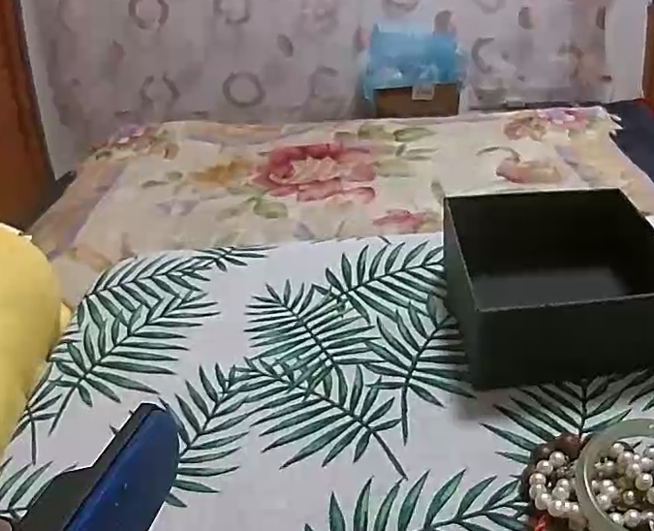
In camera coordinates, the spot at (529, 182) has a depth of 117 centimetres.
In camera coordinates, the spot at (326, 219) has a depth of 109 centimetres.
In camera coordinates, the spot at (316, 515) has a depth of 26 centimetres.
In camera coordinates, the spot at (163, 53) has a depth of 206 centimetres.
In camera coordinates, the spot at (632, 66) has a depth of 209 centimetres.
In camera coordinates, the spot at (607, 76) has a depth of 206 centimetres.
